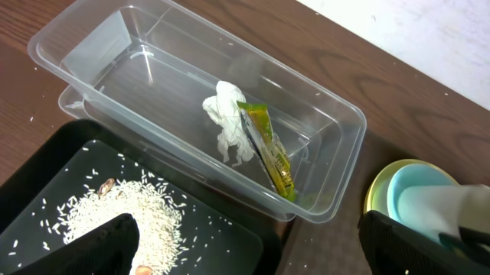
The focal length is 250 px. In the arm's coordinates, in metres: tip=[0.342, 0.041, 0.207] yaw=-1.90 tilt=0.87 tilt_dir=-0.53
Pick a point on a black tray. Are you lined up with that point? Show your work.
Black tray: at (246, 237)
Going straight down, the gripper lands at: (202, 234)
Gap right in the picture ~ 0.052 m
Gap up in the picture ~ -0.002 m
Picture right, in the arm's axes = (cos(yaw), sin(yaw)) = (cos(-1.90), sin(-1.90)) = (-0.323, -0.946)
Picture up, in the arm's axes = (-sin(yaw), cos(yaw)) = (0.946, -0.323)
Move = gap right * picture right + gap up * picture up = 0.052 * (-0.323, -0.946) + (-0.002) * (0.946, -0.323) = (-0.019, -0.049) m
New position = tip + move = (0.342, 0.041) + (-0.019, -0.049) = (0.323, -0.008) m
Distance to move = sqrt((-0.019)**2 + (-0.049)**2) = 0.053 m
Lined up (within 0.02 m)? 0.053 >= 0.02, so no
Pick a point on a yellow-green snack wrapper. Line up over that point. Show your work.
Yellow-green snack wrapper: at (254, 114)
Going straight down, the gripper lands at: (202, 234)
Gap right in the picture ~ 0.050 m
Gap up in the picture ~ 0.140 m
Picture right, in the arm's axes = (cos(yaw), sin(yaw)) = (cos(-1.90), sin(-1.90)) = (-0.323, -0.946)
Picture up, in the arm's axes = (-sin(yaw), cos(yaw)) = (0.946, -0.323)
Move = gap right * picture right + gap up * picture up = 0.050 * (-0.323, -0.946) + 0.140 * (0.946, -0.323) = (0.116, -0.093) m
New position = tip + move = (0.342, 0.041) + (0.116, -0.093) = (0.458, -0.052) m
Distance to move = sqrt(0.116**2 + (-0.093)**2) = 0.149 m
Lined up already (within 0.02 m)? 0.149 >= 0.02, so no
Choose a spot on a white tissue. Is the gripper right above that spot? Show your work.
White tissue: at (220, 106)
Going straight down, the gripper lands at: (202, 234)
Gap right in the picture ~ 0.007 m
Gap up in the picture ~ 0.149 m
Picture right, in the arm's axes = (cos(yaw), sin(yaw)) = (cos(-1.90), sin(-1.90)) = (-0.323, -0.946)
Picture up, in the arm's axes = (-sin(yaw), cos(yaw)) = (0.946, -0.323)
Move = gap right * picture right + gap up * picture up = 0.007 * (-0.323, -0.946) + 0.149 * (0.946, -0.323) = (0.139, -0.055) m
New position = tip + move = (0.342, 0.041) + (0.139, -0.055) = (0.481, -0.014) m
Distance to move = sqrt(0.139**2 + (-0.055)**2) = 0.149 m
Lined up (within 0.02 m)? 0.149 >= 0.02, so no
